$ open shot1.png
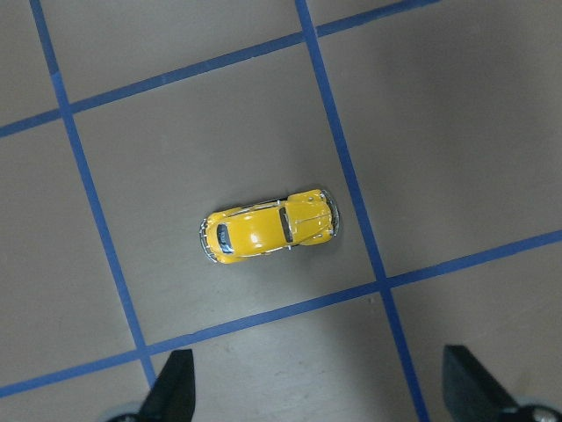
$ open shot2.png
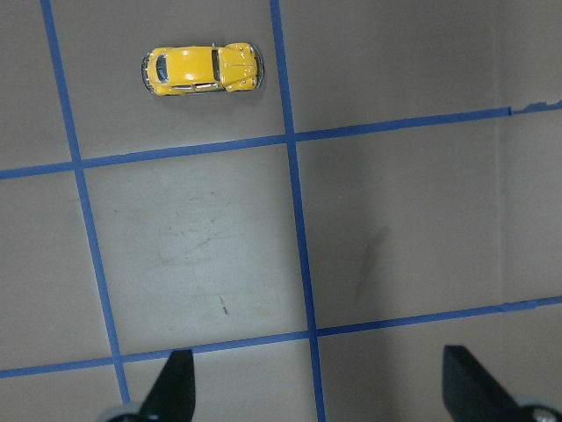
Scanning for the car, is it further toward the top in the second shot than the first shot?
yes
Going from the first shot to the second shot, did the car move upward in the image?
yes
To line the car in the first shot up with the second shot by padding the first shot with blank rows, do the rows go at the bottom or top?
bottom
